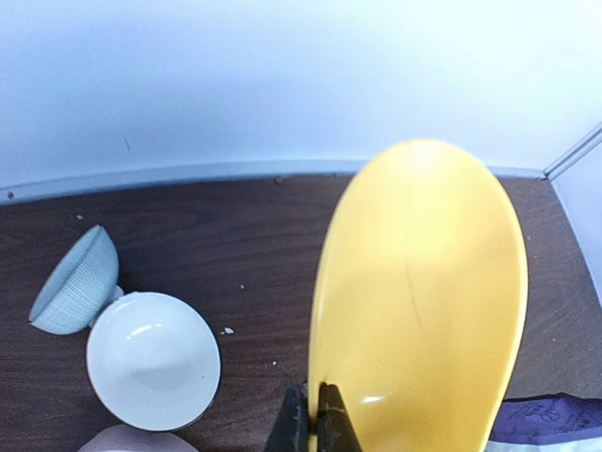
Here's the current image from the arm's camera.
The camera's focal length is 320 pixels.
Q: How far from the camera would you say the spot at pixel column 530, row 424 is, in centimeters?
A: Approximately 20.8 centimeters.
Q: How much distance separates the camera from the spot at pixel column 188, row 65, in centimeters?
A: Roughly 24.9 centimeters from the viewpoint.
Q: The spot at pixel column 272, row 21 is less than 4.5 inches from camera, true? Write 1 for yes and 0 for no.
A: 0
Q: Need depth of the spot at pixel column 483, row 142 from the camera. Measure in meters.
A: Maybe 0.469 meters.
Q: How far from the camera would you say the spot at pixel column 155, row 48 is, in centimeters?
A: It's about 22.1 centimeters away.
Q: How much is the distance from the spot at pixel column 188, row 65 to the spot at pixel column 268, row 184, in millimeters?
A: Looks like 174 millimeters.
